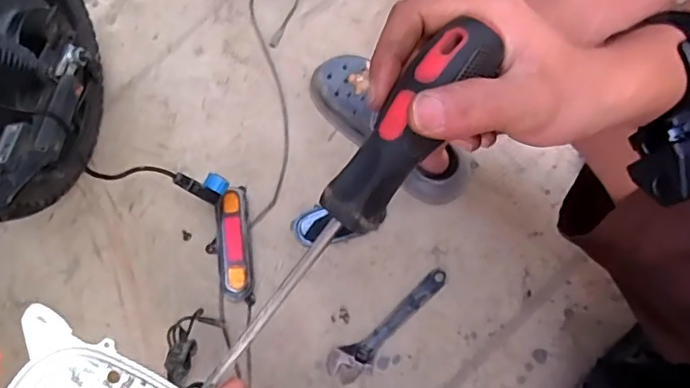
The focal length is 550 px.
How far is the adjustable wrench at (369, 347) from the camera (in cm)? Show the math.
Edge pixels: (328, 374), (446, 280)
Real span across the view ≈ 19.5 cm
Span in pixels = √((446 - 328)² + (374 - 280)²) = 151 px
Depth = focal length · real span / span in pixels = 550 · 19.5 / 151 = 71.0 cm
